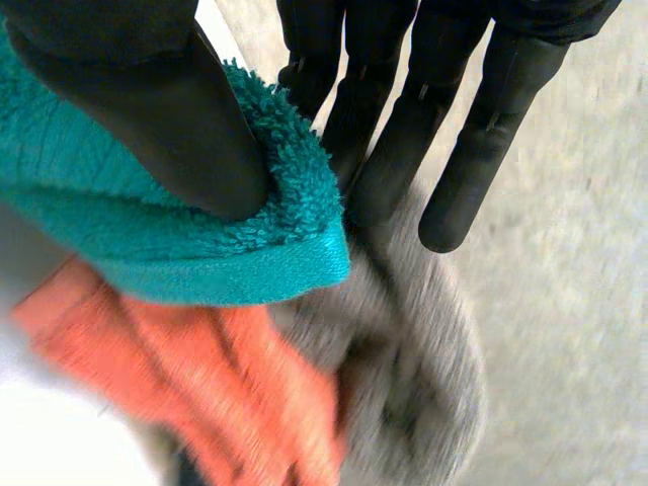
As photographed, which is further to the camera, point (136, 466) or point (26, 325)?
point (136, 466)

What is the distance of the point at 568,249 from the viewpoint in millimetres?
604

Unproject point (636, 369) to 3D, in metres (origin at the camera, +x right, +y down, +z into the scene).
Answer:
(0.528, 0.217, 0.661)

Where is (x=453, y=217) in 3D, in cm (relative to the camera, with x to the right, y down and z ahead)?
(4.1, -0.7, 12.2)

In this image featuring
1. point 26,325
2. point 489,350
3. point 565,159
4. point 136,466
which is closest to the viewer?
point 26,325

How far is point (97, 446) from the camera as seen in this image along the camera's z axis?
20.9 cm

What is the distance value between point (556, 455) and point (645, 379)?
0.756 ft

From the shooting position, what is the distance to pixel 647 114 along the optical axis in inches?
20.15

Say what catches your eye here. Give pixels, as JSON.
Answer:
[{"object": "grey cloth", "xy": [404, 375]}, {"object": "orange cloth", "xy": [204, 385]}]

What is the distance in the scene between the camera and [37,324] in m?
0.157

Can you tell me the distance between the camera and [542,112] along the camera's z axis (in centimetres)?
53.6

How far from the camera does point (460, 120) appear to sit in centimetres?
56.2

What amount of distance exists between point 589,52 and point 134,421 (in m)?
0.623

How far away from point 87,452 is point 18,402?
0.044 meters

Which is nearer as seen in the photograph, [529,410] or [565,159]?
[565,159]

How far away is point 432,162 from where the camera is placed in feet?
1.945

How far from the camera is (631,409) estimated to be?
69.5cm

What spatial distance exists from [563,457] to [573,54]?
72.7cm
